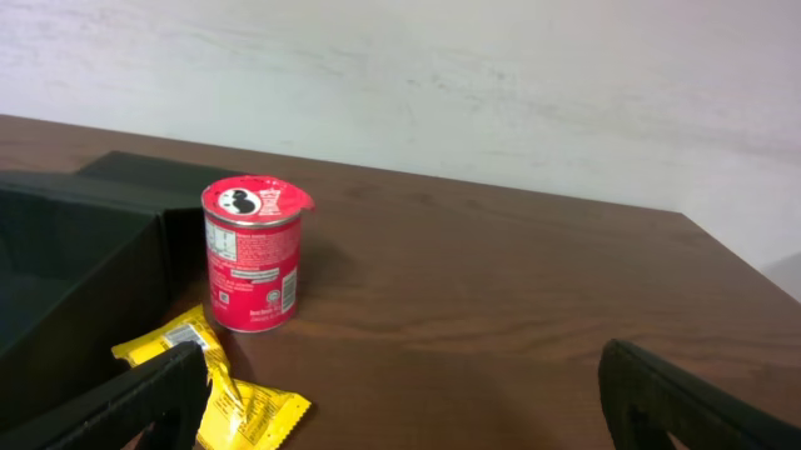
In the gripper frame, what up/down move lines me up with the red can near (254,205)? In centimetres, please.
down 3.6
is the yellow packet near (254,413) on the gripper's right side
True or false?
False.
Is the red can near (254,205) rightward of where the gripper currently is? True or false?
False.
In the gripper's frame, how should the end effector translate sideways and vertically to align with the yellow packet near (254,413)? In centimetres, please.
left 8.4, then down 12.9
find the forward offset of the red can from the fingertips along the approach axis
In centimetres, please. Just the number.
19.2
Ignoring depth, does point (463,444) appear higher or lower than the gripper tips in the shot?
Lower.
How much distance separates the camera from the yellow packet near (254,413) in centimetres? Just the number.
23.7
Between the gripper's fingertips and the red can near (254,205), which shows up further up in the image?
The red can near (254,205).
